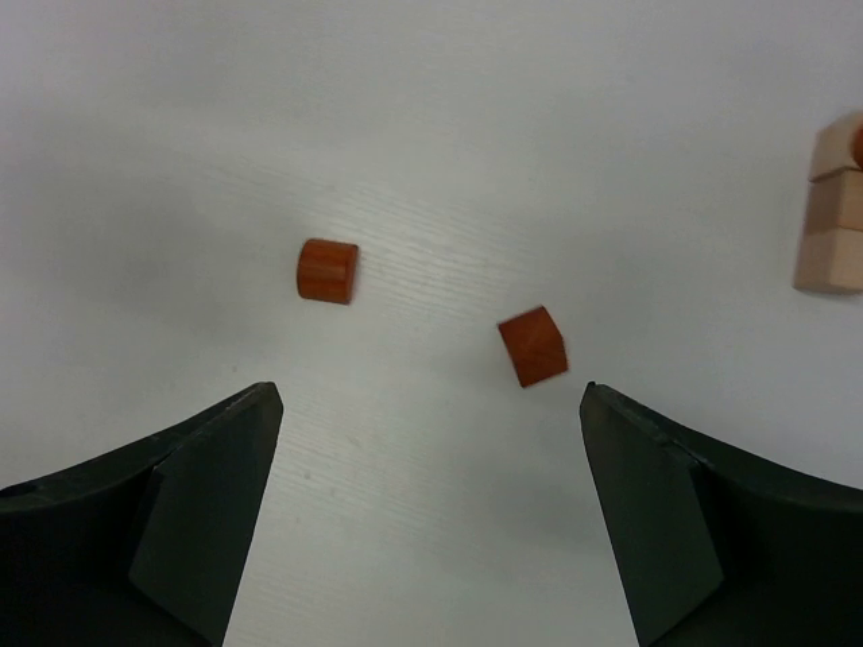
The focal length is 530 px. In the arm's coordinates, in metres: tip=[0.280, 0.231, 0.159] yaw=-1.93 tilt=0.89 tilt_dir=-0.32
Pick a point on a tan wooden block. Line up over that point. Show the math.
Tan wooden block: pixel (838, 140)
Where the gripper would land: (444, 365)
Error right in the image ≈ 0.209 m
Error up in the image ≈ 0.120 m
Image right, in the arm's axes = (cos(yaw), sin(yaw)) = (cos(-1.93), sin(-1.93)) = (-0.352, -0.936)
Image up, in the arm's axes = (-sin(yaw), cos(yaw)) = (0.936, -0.352)
Move = error right × image right + error up × image up = 0.209 × (-0.352, -0.936) + 0.120 × (0.936, -0.352) = (0.039, -0.238) m
Goal = tip + move = (0.280, 0.231) + (0.039, -0.238) = (0.319, -0.007) m
Length of the move = √(0.039² + (-0.238)²) = 0.241 m
Lined up before the move (within 0.02 m)? 0.241 ≥ 0.02, so no
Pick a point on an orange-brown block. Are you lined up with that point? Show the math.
Orange-brown block: pixel (531, 336)
Where the gripper would land: (444, 365)
Error right in the image ≈ 0.048 m
Error up in the image ≈ 0.017 m
Image right, in the arm's axes = (cos(yaw), sin(yaw)) = (cos(-1.93), sin(-1.93)) = (-0.352, -0.936)
Image up, in the arm's axes = (-sin(yaw), cos(yaw)) = (0.936, -0.352)
Move = error right × image right + error up × image up = 0.048 × (-0.352, -0.936) + 0.017 × (0.936, -0.352) = (-0.001, -0.051) m
Goal = tip + move = (0.280, 0.231) + (-0.001, -0.051) = (0.279, 0.180) m
Length of the move = √((-0.001)² + (-0.051)²) = 0.051 m
Lined up (within 0.02 m)? 0.051 ≥ 0.02, so no
